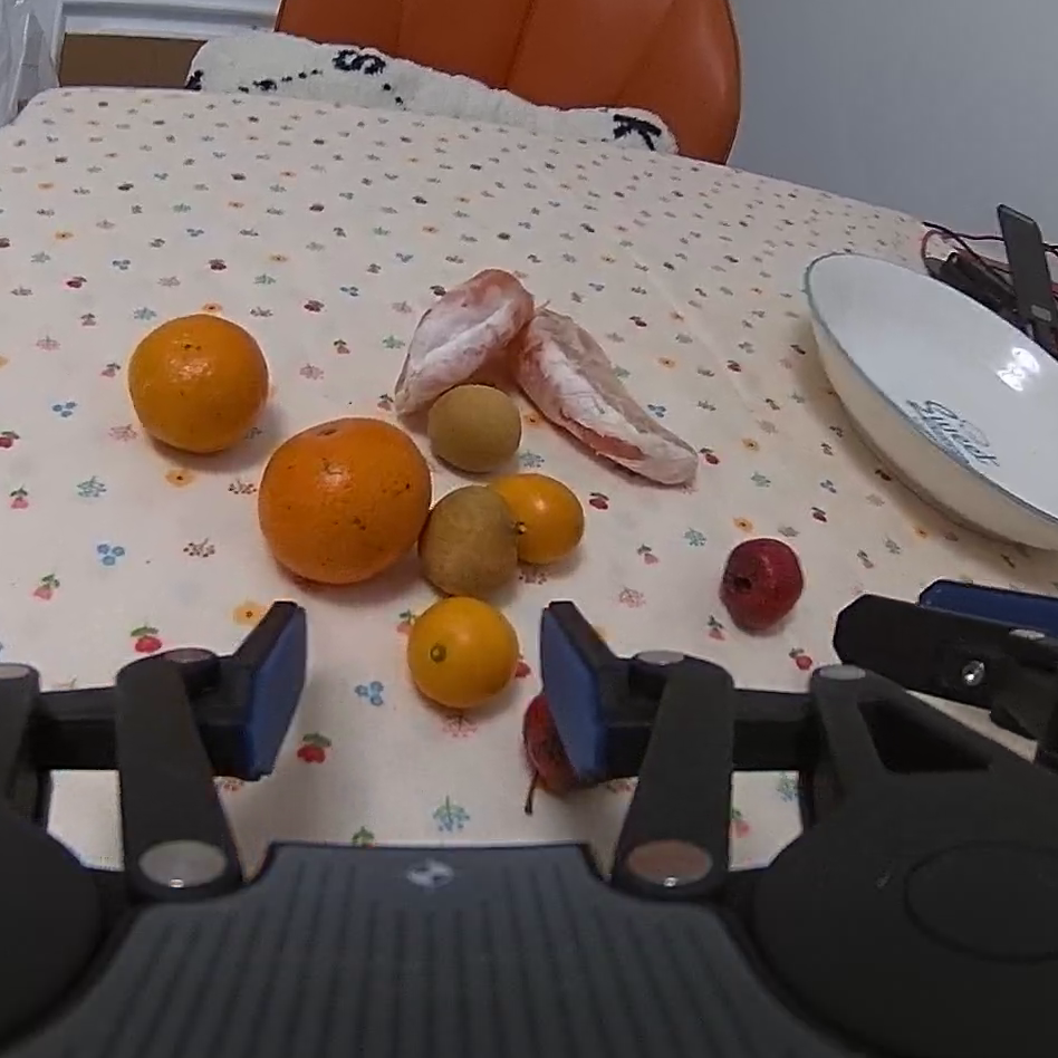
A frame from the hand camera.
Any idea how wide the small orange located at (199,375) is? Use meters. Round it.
0.04

